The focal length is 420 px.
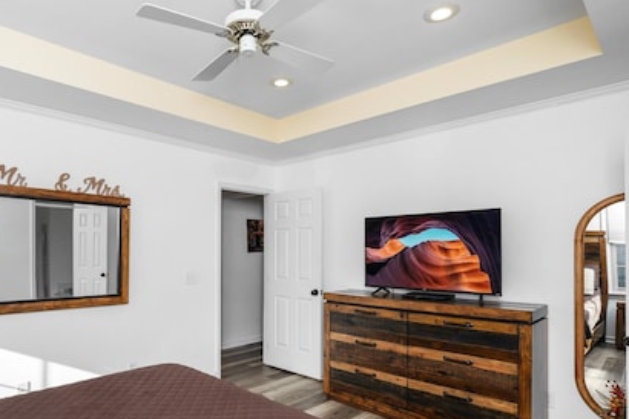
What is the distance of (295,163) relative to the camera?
4.80m

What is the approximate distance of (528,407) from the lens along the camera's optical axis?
9.20ft

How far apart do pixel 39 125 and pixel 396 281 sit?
310 cm

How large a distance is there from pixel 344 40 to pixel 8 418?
8.60ft

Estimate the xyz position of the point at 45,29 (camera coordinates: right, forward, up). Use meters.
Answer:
(-1.58, 2.31, 1.05)

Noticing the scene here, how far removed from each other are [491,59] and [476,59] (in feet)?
0.31

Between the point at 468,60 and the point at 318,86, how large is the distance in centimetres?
104

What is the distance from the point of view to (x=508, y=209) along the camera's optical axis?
344 centimetres

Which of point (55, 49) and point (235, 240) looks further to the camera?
point (235, 240)

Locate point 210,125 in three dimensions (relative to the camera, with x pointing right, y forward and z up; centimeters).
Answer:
(-89, 347, 70)

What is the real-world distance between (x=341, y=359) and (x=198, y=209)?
6.33 ft

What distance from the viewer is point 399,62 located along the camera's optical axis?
3.05m

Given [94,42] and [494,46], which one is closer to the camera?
[94,42]

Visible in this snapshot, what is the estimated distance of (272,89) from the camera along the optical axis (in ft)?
11.1

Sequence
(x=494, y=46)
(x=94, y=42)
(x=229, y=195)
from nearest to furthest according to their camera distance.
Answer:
(x=94, y=42)
(x=494, y=46)
(x=229, y=195)

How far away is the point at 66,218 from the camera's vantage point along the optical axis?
2.94 meters

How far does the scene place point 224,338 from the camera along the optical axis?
5.45 meters

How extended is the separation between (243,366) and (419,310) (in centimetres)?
238

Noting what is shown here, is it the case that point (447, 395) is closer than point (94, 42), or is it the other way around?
point (94, 42)

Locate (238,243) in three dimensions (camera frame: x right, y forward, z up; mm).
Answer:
(-1113, 5810, -492)

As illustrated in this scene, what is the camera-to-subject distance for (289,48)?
2130 mm

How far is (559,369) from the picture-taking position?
3147mm

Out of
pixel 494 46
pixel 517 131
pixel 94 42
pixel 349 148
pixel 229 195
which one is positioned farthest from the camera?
pixel 229 195
